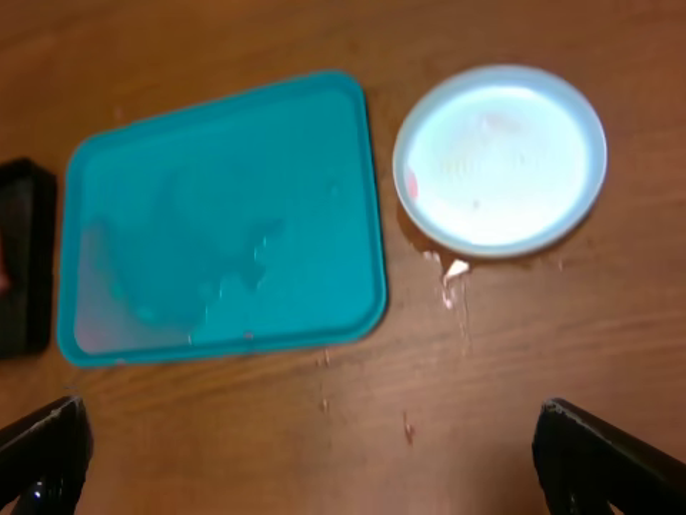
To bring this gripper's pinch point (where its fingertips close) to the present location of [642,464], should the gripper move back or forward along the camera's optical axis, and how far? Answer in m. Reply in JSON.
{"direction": "back", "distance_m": 0.025}

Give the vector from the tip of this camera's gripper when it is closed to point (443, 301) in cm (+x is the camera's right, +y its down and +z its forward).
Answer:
(10.2, 0.7, 35.5)

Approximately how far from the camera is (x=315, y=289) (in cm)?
48.5

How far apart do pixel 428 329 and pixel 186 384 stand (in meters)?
0.268

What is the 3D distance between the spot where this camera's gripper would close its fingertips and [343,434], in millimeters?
376

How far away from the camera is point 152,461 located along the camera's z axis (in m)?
0.491

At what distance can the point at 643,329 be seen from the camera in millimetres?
401

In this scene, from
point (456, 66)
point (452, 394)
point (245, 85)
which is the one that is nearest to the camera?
point (452, 394)

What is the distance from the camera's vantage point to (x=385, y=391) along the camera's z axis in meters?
0.444

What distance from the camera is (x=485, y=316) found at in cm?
43.7

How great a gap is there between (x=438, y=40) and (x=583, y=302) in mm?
312

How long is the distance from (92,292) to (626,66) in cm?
63.5

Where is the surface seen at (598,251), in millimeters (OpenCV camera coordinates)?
(224, -6, 424)

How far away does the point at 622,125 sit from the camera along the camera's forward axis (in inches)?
17.47

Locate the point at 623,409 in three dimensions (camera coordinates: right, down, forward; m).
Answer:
(0.228, 0.124, 0.393)

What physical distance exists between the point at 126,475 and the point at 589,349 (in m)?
0.485

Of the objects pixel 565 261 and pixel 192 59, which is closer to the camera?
pixel 565 261

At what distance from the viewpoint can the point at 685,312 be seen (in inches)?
15.62

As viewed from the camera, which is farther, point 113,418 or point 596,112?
point 113,418

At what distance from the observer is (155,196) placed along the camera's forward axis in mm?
568

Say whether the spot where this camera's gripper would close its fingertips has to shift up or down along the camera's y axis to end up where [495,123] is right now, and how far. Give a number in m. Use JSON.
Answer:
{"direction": "up", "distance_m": 0.165}

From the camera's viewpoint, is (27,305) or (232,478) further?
(27,305)

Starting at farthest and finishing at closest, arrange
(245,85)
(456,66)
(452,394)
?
1. (245,85)
2. (456,66)
3. (452,394)

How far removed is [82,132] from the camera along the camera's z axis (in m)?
0.632

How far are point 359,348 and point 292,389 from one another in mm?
81

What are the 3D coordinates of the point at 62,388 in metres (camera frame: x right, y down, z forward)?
(-0.345, 0.161, 0.543)

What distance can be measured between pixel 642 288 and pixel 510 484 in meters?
0.200
